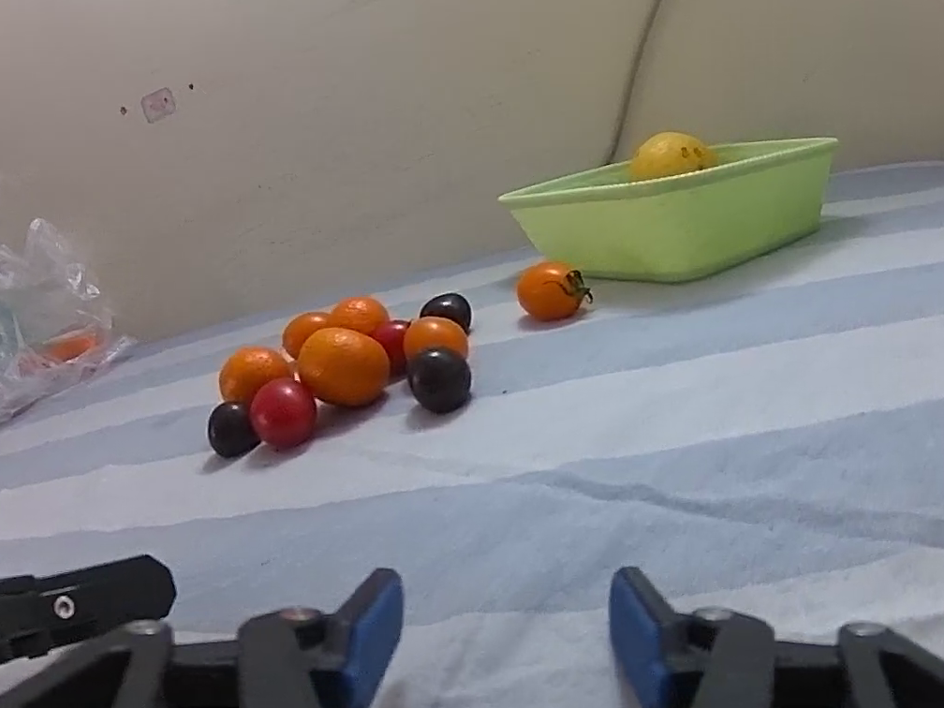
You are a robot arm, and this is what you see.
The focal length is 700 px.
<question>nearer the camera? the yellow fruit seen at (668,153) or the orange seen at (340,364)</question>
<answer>the orange</answer>
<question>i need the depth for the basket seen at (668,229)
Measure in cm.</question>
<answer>approx. 32.3 centimeters</answer>
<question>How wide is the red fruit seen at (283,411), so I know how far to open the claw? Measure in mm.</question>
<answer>approx. 29 millimeters</answer>
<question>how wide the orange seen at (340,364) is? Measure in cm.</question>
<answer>approx. 4.0 centimeters</answer>
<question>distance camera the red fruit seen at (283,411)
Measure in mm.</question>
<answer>approx. 277 millimeters</answer>
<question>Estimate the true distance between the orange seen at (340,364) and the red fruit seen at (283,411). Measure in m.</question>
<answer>approx. 0.031 meters</answer>
